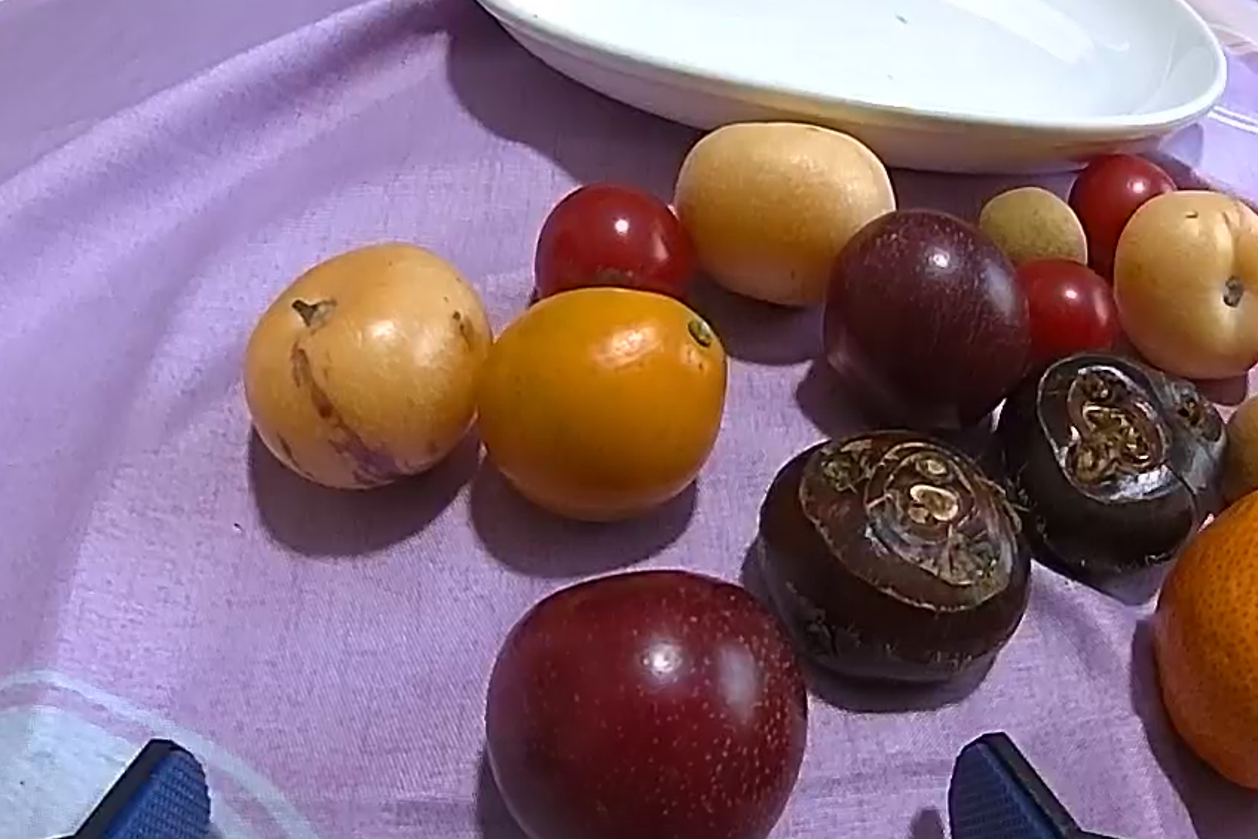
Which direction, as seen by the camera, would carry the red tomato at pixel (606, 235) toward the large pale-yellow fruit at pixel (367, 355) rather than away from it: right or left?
left
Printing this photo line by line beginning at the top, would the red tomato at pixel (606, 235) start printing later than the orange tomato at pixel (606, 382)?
no
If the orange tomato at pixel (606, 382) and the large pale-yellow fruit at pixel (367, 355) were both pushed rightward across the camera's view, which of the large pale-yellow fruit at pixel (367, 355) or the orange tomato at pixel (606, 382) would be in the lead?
the orange tomato
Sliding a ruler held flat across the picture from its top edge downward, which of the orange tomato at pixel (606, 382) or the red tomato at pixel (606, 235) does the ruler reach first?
the red tomato
